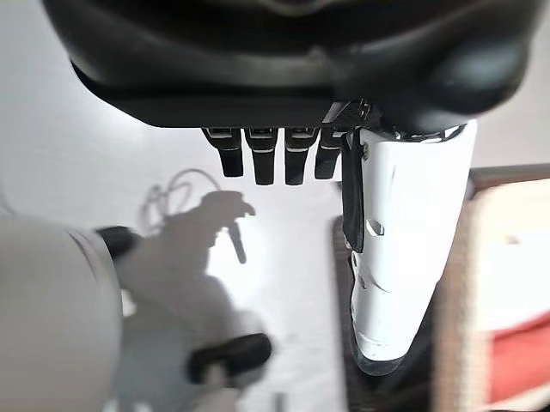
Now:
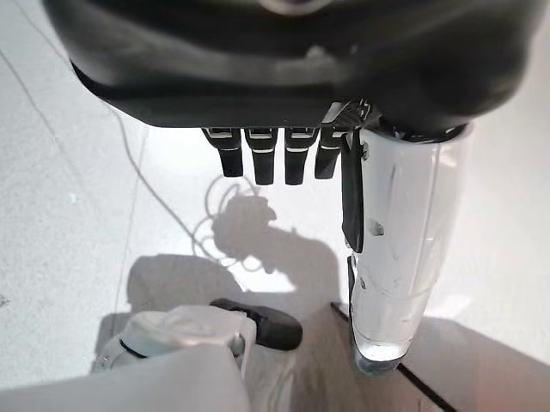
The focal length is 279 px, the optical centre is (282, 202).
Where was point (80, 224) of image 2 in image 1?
[96, 162]
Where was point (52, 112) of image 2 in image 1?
[25, 66]
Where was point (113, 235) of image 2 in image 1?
[130, 165]
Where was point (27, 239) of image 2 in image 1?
[52, 186]
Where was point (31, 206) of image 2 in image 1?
[44, 157]
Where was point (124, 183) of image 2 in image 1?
[121, 117]
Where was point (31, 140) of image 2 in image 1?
[16, 96]
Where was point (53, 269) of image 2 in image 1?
[88, 204]
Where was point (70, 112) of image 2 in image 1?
[42, 62]
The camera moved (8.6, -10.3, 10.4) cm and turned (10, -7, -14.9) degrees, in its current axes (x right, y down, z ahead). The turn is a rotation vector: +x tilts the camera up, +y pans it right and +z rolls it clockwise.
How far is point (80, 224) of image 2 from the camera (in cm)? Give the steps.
Same point in image 1: (96, 162)
Lens distortion: small
With the camera's turn undone = (96, 162) rotated by (-10, 7, 14.9) degrees = (154, 173)
Parallax in x = 154 − 80 = 74 px
Pixels from centre = 154 − 282 = -128 px
Depth = (focal length × move right − pixels from centre × move ahead) ÷ parallax = (279 × 8.6 − (-128) × 10.4) ÷ 74 = (2399.4 − (-1331.2)) ÷ 74 = 3730.6 ÷ 74 = 50.4 cm
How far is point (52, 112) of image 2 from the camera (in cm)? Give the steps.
Same point in image 1: (25, 66)
Lens distortion: small
With the camera's turn undone = (25, 66) rotated by (-10, 7, 14.9) degrees = (127, 84)
Parallax in x = 127 − 52 = 75 px
Pixels from centre = 127 − 282 = -155 px
Depth = (focal length × move right − pixels from centre × move ahead) ÷ parallax = (279 × 8.6 − (-155) × 10.4) ÷ 75 = (2399.4 − (-1612)) ÷ 75 = 4011.4 ÷ 75 = 53.5 cm
